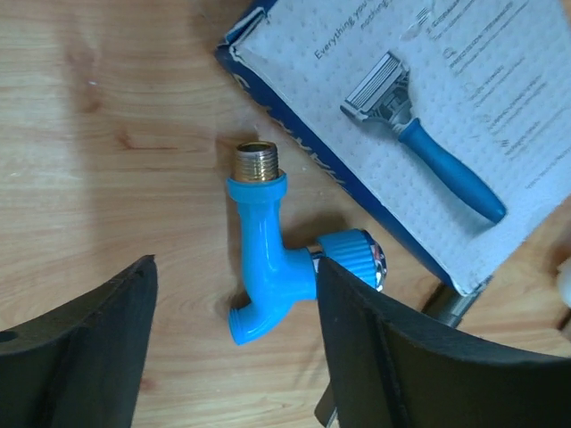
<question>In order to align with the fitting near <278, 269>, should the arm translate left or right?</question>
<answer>right</answer>
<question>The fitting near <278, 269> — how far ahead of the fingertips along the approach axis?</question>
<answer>roughly 0.019 meters</answer>
